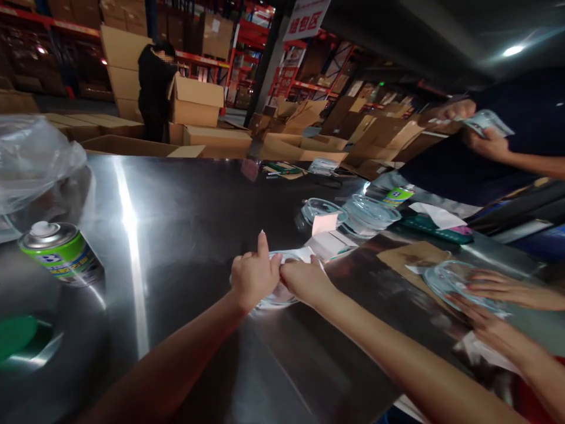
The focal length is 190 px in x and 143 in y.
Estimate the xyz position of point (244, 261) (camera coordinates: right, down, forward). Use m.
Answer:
(-0.072, 0.120, 0.337)

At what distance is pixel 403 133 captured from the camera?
10.957 feet

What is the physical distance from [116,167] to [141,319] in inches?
190.10

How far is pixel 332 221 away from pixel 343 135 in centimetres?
628.5

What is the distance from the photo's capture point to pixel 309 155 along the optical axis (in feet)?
5.412

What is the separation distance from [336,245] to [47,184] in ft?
2.345

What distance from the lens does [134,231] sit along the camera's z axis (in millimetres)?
2759

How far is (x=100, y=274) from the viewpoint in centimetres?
28.4

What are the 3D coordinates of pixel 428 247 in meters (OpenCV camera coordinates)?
(0.485, 0.163, 0.819)

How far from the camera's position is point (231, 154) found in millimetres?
1839

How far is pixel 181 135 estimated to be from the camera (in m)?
1.859

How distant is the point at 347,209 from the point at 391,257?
0.744 ft

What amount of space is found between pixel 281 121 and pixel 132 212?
3819mm

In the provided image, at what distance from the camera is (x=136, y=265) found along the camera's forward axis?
3066 millimetres

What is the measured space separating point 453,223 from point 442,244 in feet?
0.483

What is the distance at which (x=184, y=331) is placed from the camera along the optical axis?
230mm

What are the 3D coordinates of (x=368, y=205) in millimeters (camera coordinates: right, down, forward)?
(283, -30, 760)

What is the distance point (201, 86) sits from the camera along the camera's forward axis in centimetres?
150.8
